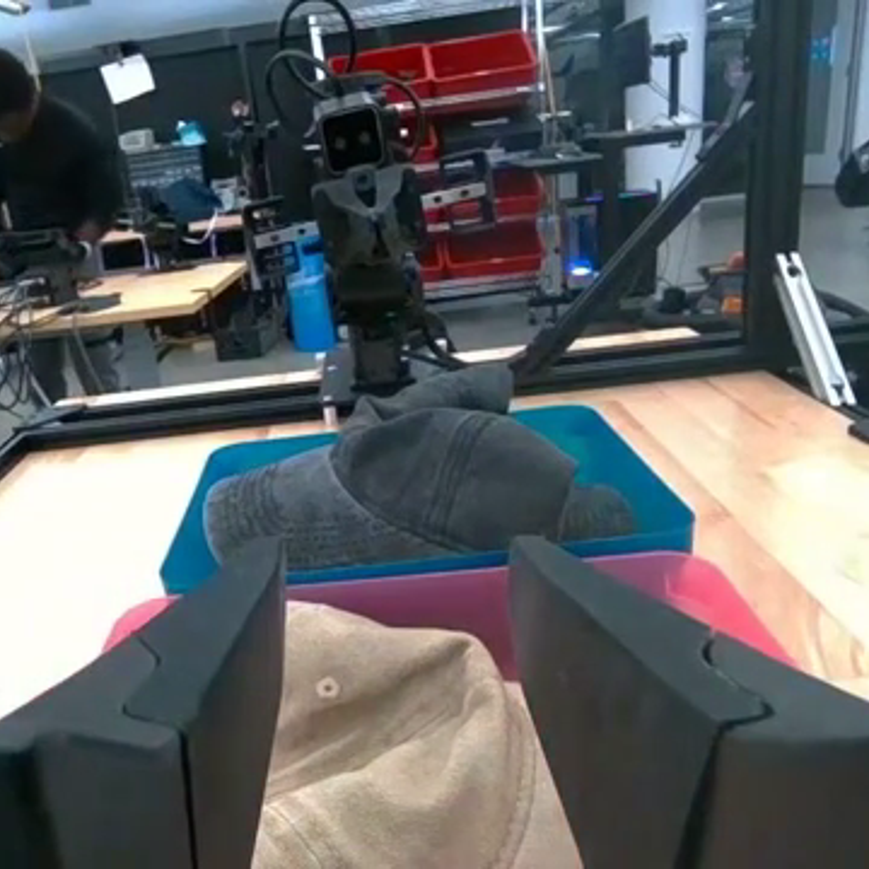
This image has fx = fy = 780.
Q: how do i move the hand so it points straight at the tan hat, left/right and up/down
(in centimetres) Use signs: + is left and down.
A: -1.4, +12.5
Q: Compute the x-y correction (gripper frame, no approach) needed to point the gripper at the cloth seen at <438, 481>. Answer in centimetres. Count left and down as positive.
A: -4.2, +9.4
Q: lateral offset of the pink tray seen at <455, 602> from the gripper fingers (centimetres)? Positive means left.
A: -4.5
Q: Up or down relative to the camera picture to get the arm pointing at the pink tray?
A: down
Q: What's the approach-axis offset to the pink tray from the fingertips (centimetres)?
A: 20.9
